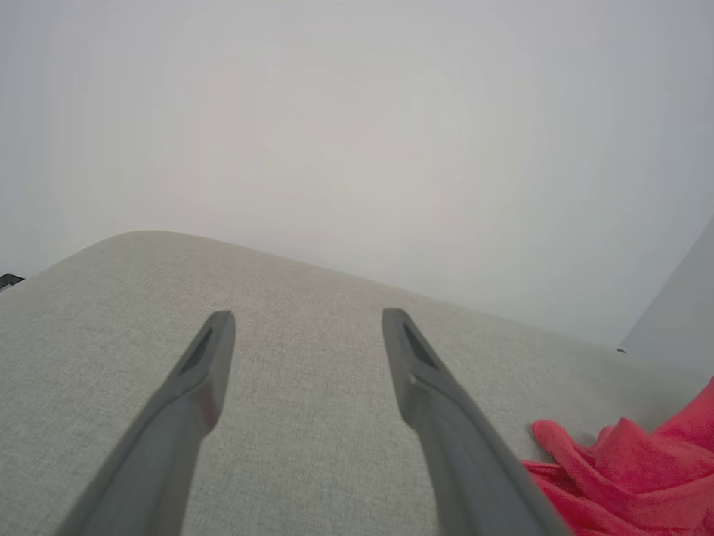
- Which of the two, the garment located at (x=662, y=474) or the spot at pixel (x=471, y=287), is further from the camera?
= spot at pixel (x=471, y=287)
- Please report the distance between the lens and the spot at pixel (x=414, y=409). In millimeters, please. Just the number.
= 83
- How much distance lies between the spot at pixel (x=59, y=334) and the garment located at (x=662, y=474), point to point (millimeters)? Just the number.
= 457
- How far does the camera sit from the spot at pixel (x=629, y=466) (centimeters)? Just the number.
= 26.9
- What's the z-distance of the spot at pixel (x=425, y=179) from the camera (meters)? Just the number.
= 0.651
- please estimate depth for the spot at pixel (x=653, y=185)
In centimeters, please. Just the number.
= 64.7
